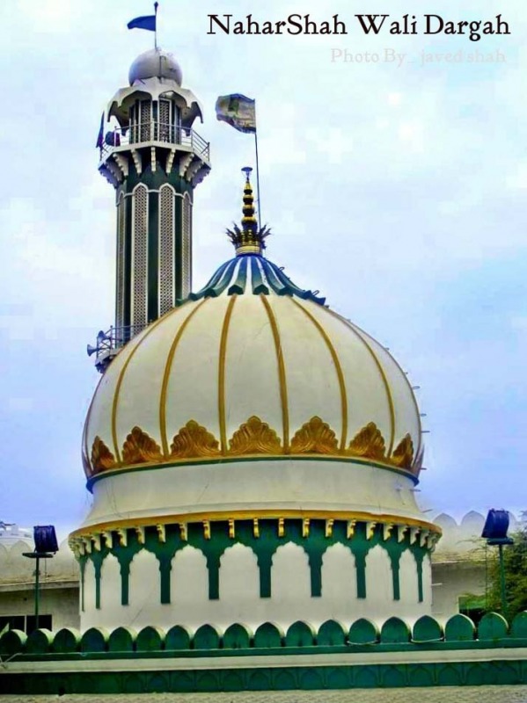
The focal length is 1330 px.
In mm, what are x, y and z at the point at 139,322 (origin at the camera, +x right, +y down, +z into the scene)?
(-3904, -927, 41938)

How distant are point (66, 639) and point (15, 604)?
1730 cm

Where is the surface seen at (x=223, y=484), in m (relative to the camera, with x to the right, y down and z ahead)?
(-0.77, 2.54, 25.41)

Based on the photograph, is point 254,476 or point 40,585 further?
point 40,585

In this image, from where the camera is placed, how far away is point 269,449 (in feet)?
83.9

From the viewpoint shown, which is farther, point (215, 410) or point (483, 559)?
point (483, 559)

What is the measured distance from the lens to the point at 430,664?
73.0 feet

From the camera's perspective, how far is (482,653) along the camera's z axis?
22172 millimetres

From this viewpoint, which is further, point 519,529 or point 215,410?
point 519,529

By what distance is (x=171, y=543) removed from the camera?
25.0 m

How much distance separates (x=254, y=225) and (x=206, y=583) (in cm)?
913

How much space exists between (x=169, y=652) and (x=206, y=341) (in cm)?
654

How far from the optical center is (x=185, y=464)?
25.7 m

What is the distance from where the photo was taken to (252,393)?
25.8 metres

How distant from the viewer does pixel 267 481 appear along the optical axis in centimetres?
2538

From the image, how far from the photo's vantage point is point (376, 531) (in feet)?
84.1

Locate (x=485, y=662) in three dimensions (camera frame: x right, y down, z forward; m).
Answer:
(3.68, 5.16, 22.12)

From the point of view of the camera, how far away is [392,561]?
25844mm

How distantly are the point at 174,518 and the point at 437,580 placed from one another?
50.0 feet

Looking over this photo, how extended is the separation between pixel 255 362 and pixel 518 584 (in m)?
12.4

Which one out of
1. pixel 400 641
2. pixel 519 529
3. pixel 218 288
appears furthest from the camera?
pixel 519 529

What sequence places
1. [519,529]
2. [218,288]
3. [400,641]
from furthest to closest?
[519,529] → [218,288] → [400,641]

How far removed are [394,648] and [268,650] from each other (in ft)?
6.98
